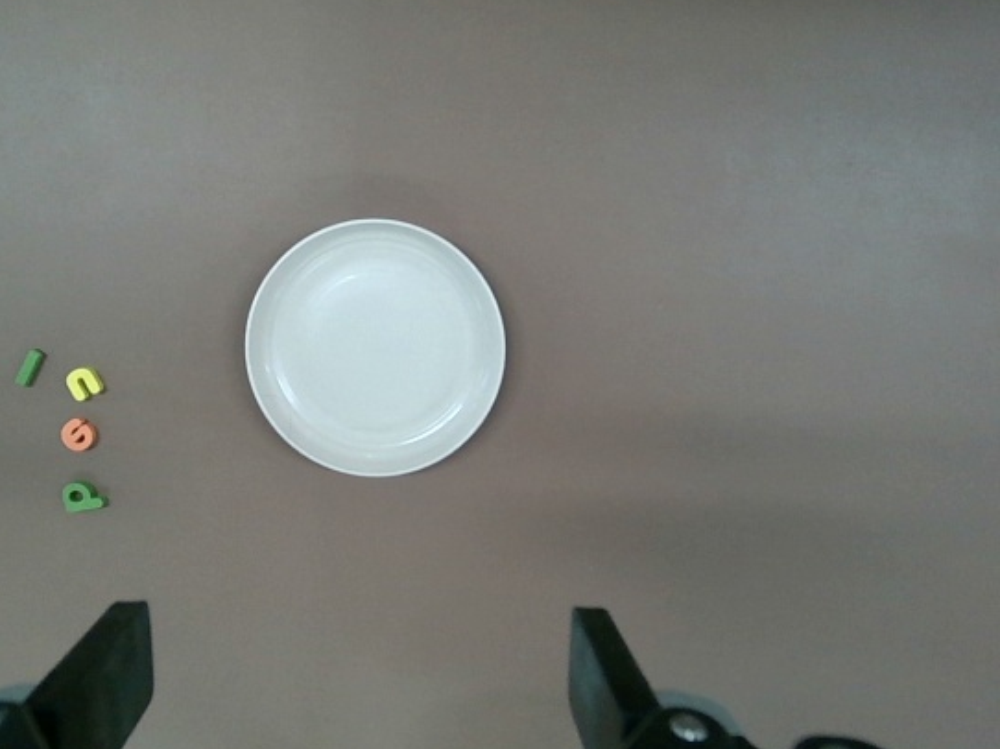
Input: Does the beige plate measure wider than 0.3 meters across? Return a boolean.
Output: false
